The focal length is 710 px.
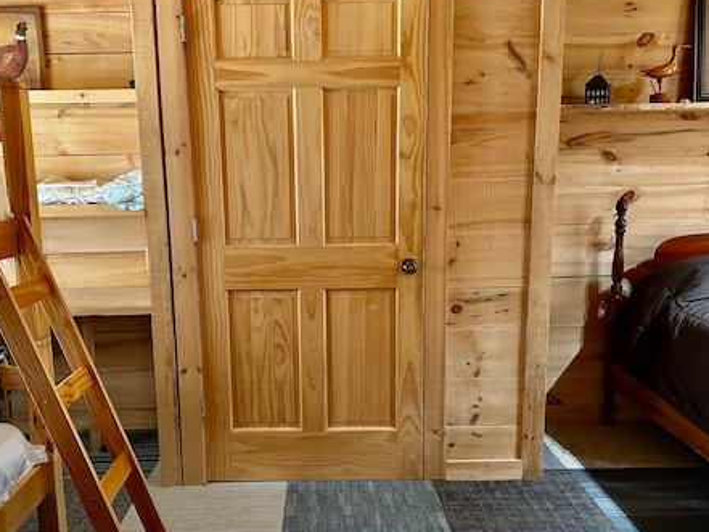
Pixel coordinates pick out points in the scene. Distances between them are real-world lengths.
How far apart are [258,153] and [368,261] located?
58cm

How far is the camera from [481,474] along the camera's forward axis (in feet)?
9.34

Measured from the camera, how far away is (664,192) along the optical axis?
342cm

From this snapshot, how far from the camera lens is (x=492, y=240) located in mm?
2779

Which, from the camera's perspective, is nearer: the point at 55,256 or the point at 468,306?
the point at 468,306

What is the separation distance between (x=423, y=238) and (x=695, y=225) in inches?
60.9

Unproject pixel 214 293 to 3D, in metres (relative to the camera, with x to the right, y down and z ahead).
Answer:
(-0.54, 0.11, 2.71)

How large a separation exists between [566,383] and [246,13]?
2.28 metres

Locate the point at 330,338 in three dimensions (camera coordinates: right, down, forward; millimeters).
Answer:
(-96, 286, 2761)

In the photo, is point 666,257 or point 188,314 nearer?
point 188,314

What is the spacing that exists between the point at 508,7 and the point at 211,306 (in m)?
1.56

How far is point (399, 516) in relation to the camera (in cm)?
251

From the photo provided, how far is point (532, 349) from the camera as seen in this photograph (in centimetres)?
280

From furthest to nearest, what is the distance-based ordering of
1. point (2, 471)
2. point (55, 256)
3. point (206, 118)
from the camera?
point (55, 256) → point (206, 118) → point (2, 471)

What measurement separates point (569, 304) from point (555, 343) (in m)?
0.20

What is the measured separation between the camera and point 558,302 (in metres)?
3.46

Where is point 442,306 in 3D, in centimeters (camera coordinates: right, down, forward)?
(34, 16, 274)

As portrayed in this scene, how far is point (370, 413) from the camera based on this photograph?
110 inches

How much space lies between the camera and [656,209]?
3428 millimetres

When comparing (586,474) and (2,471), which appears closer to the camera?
(2,471)

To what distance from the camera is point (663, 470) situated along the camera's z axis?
2937 mm

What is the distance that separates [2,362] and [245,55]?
4.43ft

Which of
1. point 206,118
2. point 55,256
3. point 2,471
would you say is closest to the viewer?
point 2,471
